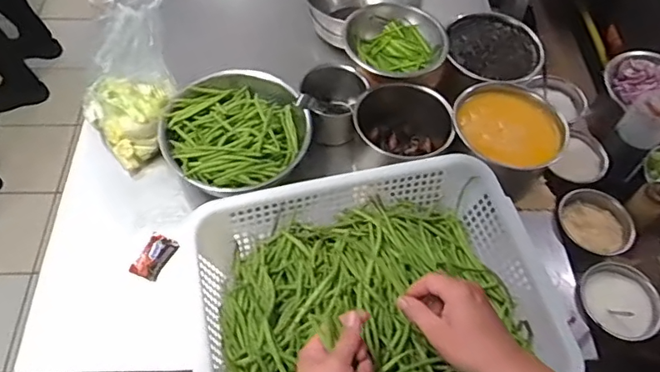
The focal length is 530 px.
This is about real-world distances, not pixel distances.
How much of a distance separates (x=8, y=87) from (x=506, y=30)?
1.77 m

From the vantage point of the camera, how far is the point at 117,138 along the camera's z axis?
2.775ft

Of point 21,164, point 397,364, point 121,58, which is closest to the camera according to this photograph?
point 397,364

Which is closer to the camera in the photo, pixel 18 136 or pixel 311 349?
pixel 311 349

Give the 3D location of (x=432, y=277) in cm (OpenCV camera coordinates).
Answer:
(11.1, 9.9, 57.1)

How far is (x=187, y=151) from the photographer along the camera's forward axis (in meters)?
0.80

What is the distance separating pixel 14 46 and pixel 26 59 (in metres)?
0.06

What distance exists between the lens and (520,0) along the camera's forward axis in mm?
2037

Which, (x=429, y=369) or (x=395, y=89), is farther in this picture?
(x=395, y=89)

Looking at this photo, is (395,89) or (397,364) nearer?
(397,364)

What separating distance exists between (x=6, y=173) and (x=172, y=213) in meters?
1.39

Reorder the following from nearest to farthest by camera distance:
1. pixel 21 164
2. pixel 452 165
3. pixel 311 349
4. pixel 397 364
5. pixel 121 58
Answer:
pixel 311 349, pixel 397 364, pixel 452 165, pixel 121 58, pixel 21 164

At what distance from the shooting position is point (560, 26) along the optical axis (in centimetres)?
228.7

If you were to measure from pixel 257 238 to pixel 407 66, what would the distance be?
387mm

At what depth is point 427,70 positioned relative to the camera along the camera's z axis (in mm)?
871

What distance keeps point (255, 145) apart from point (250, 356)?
0.31m

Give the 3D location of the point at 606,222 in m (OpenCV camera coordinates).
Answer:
(0.446, 0.059, 0.852)

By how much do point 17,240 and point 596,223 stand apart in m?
1.73

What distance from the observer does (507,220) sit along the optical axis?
721mm

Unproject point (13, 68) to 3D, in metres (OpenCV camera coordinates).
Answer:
(-1.163, -0.430, 1.939)

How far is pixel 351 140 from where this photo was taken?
901mm

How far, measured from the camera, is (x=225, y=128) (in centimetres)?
79.7

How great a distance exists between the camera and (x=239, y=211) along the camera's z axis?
2.343ft
